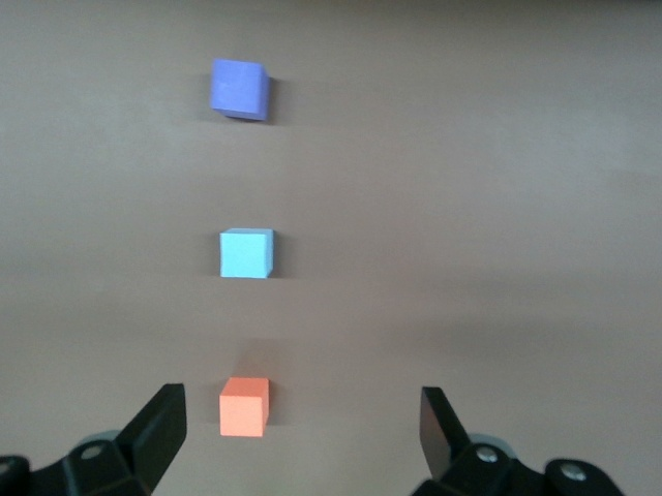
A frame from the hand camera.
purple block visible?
Yes
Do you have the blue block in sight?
Yes
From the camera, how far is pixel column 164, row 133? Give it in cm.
56.5 cm
